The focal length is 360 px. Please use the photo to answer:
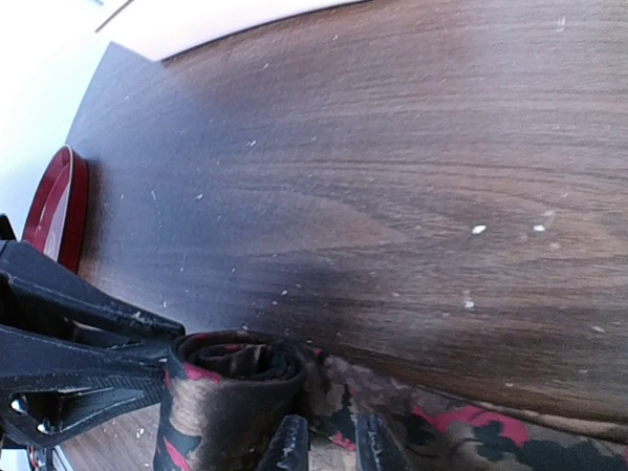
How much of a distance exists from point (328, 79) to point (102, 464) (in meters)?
0.333

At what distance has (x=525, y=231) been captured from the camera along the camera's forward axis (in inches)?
4.13

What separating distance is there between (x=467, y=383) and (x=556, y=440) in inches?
1.45

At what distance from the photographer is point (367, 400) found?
4.31 inches

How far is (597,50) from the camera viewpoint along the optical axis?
0.322 feet

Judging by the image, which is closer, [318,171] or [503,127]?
[503,127]

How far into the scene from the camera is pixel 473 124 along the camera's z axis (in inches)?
4.89

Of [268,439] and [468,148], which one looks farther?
[468,148]

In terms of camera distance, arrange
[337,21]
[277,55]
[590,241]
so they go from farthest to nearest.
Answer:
1. [277,55]
2. [337,21]
3. [590,241]

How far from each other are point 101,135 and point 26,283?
0.346 metres

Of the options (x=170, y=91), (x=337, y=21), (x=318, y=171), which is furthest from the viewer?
(x=170, y=91)

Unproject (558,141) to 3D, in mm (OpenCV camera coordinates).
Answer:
(87, -34, 104)

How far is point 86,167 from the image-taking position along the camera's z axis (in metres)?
0.363

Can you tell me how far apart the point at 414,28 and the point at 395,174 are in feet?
0.265

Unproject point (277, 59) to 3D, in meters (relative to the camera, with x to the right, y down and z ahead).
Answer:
(-0.024, -0.110, 0.205)

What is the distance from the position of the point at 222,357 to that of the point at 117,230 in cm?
22.0

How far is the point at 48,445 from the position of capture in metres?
0.102

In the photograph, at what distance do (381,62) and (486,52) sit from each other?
0.052 meters

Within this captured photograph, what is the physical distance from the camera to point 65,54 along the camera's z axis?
1.692 feet

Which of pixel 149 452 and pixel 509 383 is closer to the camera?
pixel 509 383

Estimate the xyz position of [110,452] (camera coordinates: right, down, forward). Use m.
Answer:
(-0.163, 0.170, 0.214)

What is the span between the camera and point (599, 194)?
9.2 centimetres

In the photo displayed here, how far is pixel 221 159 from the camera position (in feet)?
0.677
